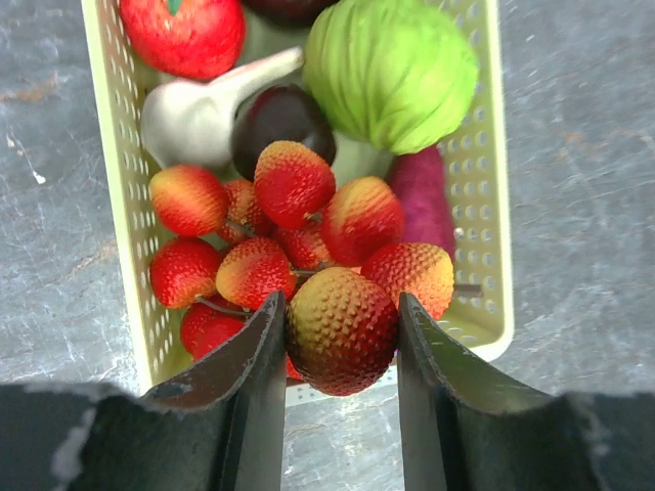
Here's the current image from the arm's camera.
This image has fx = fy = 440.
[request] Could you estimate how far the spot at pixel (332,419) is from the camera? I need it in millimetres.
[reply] I'd estimate 329 mm.
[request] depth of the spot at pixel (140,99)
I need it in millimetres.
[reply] The camera is 267 mm from the spot at pixel (140,99).
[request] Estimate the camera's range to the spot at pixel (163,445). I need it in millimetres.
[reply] It's about 48 mm away.
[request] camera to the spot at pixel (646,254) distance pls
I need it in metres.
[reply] Depth: 0.389 m.
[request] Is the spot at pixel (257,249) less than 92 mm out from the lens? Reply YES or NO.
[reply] NO
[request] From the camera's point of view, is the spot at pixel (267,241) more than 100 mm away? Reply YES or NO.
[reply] YES
